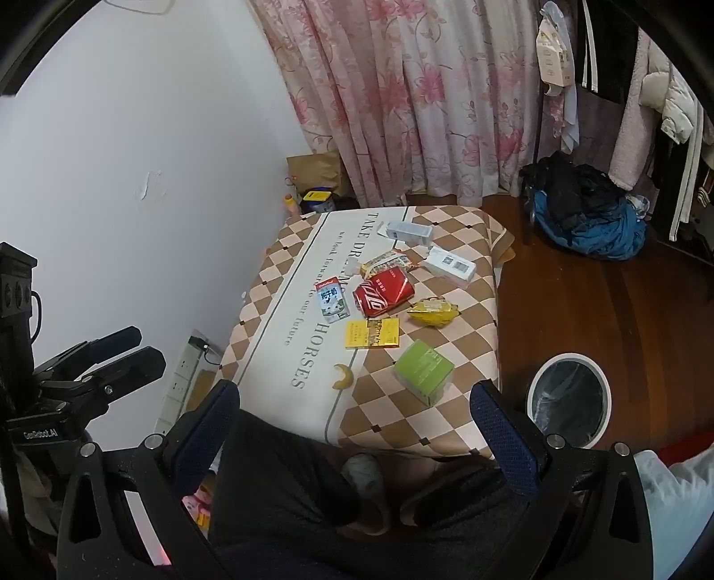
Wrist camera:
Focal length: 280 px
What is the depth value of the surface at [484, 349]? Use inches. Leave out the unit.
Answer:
17.4
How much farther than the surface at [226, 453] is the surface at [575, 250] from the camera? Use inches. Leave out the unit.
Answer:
19.0
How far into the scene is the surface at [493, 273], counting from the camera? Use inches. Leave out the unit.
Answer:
21.1
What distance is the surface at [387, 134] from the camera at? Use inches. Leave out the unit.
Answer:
40.0
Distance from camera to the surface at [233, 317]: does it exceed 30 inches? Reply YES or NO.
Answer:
YES.
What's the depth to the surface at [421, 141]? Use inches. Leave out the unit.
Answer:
43.3
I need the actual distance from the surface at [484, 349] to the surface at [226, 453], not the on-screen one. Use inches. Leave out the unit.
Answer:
19.2
